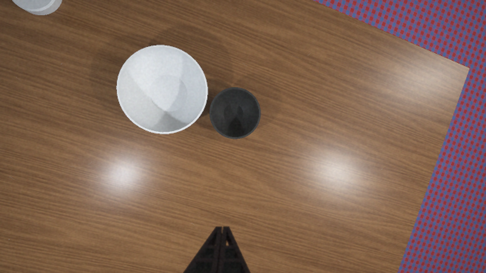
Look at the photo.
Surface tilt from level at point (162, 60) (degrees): 44 degrees
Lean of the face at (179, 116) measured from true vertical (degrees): 56 degrees
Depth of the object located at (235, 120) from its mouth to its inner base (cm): 4.6 cm
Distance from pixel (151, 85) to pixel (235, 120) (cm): 20.0 cm
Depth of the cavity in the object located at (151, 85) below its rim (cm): 5.7 cm
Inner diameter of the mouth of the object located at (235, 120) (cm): 10.1 cm
